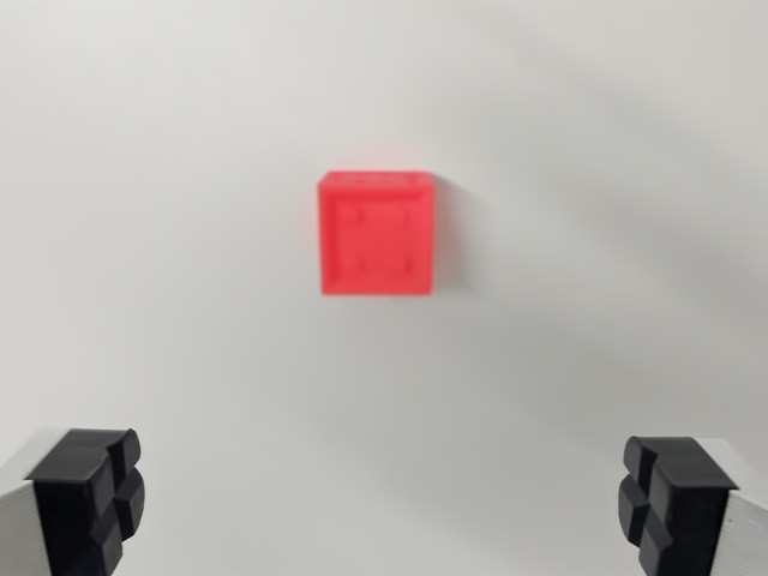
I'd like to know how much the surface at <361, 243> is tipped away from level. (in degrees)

2

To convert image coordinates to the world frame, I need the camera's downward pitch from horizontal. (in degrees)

74

